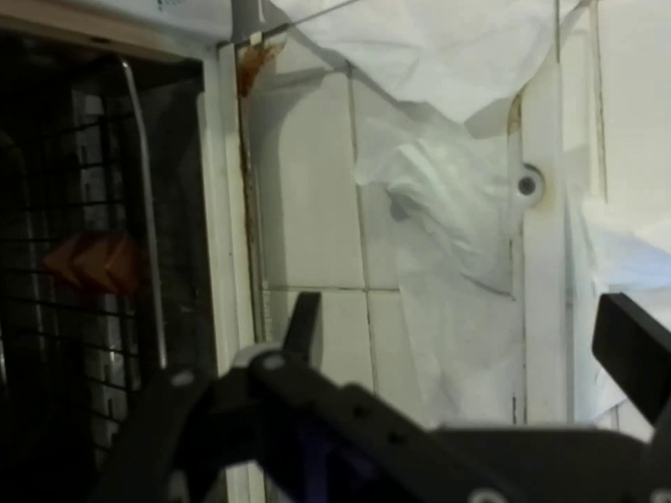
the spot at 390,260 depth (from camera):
9.9 inches
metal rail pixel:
543,334
